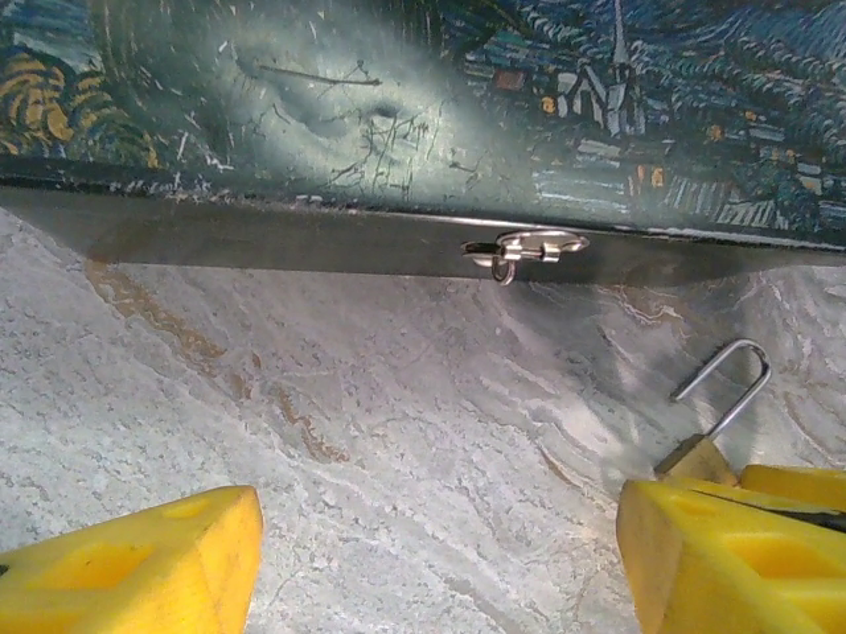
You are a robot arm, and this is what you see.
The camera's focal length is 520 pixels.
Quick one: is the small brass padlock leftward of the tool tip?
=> No
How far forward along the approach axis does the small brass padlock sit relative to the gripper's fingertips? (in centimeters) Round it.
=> The fingertips would draw level with the small brass padlock after a forward move of 11 cm.
